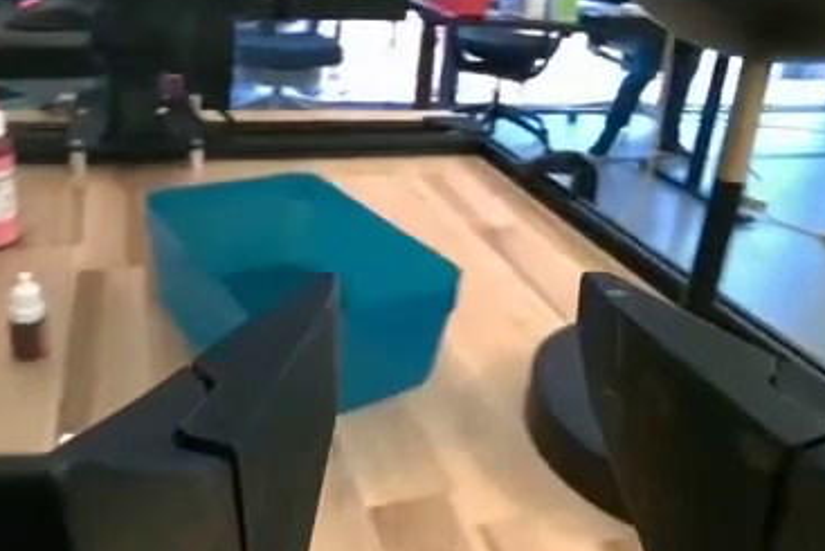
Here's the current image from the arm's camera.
- tool tip to the white cap @ (23, 304), distance please
In inches, please. Format: JSON
- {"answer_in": 13.8}
